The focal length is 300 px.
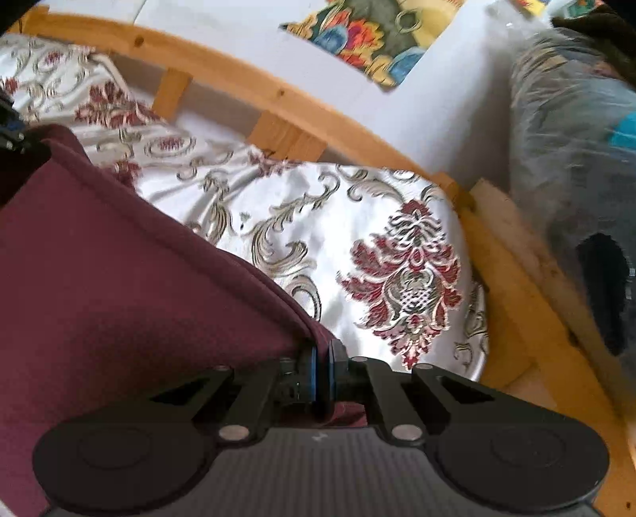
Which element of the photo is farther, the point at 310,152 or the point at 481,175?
the point at 481,175

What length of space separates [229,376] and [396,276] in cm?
24.0

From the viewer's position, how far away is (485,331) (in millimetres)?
295

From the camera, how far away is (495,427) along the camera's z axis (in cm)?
5.1

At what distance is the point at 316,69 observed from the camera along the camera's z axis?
1.344 ft

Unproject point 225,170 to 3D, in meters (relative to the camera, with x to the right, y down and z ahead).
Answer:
(-0.121, -0.134, 0.340)

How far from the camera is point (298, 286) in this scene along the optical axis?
0.865 feet

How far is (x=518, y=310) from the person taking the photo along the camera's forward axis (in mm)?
291

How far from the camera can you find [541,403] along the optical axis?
9.05 inches

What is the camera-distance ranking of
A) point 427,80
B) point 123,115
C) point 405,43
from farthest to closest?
point 427,80, point 405,43, point 123,115

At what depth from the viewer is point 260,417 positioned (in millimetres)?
62

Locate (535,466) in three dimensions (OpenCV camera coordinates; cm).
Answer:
(4.1, 3.6, 3.6)

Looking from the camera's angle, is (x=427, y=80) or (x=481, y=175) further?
(x=481, y=175)

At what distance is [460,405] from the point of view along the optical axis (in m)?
0.062

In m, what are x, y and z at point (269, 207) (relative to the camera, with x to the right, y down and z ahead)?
(-0.059, -0.079, 0.322)

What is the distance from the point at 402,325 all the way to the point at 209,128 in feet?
1.390

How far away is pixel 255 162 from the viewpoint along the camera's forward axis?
0.382m

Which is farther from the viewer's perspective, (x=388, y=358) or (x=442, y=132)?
(x=442, y=132)

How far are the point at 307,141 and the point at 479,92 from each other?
349 mm

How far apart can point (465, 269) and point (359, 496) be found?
14.07 inches

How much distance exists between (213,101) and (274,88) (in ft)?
0.356

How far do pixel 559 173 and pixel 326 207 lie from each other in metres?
0.277

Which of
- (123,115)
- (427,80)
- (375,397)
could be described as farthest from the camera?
(427,80)
